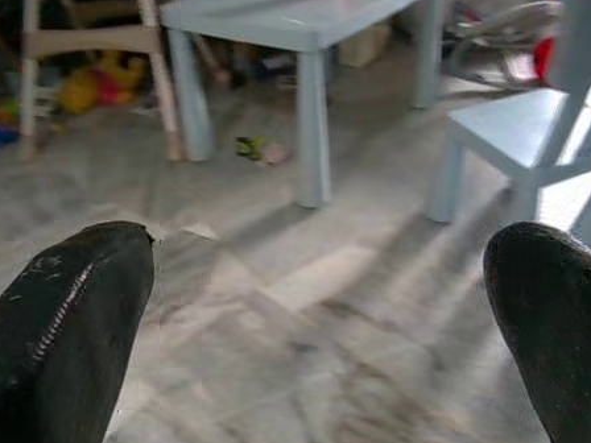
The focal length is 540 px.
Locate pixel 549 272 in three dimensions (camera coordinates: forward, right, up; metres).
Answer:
(0.080, 0.038, -0.008)

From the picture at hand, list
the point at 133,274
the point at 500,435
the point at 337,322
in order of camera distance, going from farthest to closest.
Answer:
the point at 337,322 → the point at 500,435 → the point at 133,274

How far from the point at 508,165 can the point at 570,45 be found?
27.2 centimetres

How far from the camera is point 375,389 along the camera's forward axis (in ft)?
3.250

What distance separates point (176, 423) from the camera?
961 millimetres

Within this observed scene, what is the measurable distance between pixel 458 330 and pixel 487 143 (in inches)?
14.94

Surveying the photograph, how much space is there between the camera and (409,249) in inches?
50.28

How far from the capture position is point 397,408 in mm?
960

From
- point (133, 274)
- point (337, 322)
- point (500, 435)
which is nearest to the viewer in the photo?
point (133, 274)

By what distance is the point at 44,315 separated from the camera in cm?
6.5

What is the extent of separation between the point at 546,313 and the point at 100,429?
0.225 ft

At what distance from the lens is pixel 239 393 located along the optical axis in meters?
1.002

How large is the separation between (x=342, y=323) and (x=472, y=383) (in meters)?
0.275

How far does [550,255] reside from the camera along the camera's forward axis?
8.2 centimetres

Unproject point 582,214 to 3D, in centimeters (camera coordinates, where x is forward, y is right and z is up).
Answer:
(119.3, 63.2, 1.6)

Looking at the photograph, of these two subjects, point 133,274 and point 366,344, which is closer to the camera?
point 133,274

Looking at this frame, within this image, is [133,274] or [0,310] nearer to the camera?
[0,310]

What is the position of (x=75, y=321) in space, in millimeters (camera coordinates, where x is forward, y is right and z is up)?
(68, -28, -13)

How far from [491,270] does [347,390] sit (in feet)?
3.092

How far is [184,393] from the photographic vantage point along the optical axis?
3.307ft

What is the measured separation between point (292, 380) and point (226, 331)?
0.183 meters

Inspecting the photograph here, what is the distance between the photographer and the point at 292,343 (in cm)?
108.5

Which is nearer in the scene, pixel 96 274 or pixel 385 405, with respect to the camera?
pixel 96 274
